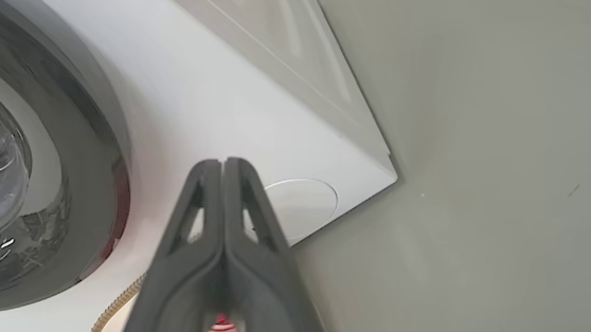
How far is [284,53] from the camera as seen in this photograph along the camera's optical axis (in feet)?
1.573

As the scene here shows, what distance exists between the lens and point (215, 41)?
1.234ft

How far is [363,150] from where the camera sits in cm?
50.0

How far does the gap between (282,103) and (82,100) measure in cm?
16.3

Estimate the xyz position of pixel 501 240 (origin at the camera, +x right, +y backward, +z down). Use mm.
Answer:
(166, -471, 58)

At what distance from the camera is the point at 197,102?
0.415 m

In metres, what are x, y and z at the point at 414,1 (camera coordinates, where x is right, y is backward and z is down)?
(0.149, -0.659, -0.207)

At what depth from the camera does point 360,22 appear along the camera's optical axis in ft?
2.305

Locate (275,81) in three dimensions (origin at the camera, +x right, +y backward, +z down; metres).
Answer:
(-0.015, -0.421, -0.068)

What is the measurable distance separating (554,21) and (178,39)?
14.39 inches

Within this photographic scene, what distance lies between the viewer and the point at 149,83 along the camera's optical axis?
0.392 meters

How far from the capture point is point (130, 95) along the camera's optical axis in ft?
1.306

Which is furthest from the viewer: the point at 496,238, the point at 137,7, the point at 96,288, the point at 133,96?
the point at 96,288

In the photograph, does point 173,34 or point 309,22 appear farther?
point 309,22

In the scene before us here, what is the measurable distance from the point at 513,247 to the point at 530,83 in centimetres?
15.6

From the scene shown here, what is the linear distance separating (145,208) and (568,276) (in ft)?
1.158

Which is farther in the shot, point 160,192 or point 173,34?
point 160,192

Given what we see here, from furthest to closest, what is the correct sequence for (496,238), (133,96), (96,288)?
(96,288)
(496,238)
(133,96)

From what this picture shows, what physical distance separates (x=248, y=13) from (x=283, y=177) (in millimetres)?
158

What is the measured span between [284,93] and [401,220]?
19.5cm

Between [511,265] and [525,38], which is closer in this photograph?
[511,265]

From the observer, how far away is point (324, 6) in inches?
30.21

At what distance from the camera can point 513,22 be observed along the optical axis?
554mm
